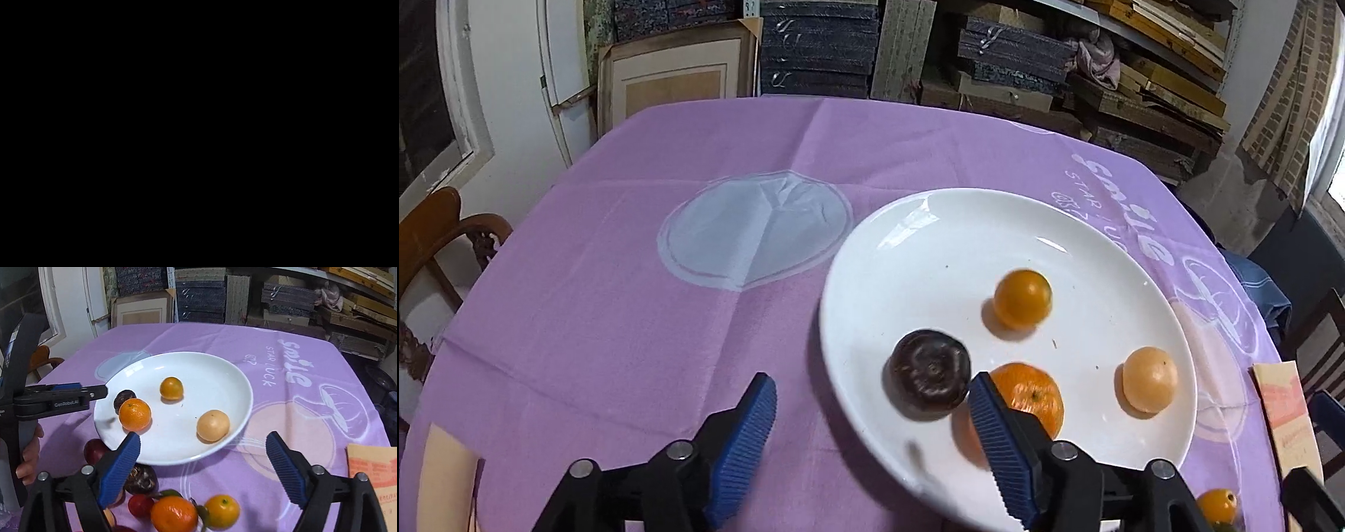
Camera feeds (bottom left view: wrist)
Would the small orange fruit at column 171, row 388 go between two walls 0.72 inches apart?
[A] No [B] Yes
[A]
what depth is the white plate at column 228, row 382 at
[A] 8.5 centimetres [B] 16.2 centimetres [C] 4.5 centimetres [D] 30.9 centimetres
[D]
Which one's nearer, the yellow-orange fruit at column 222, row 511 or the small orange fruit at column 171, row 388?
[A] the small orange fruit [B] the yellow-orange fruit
[B]
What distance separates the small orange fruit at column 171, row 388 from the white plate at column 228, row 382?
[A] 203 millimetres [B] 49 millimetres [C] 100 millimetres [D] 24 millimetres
[C]
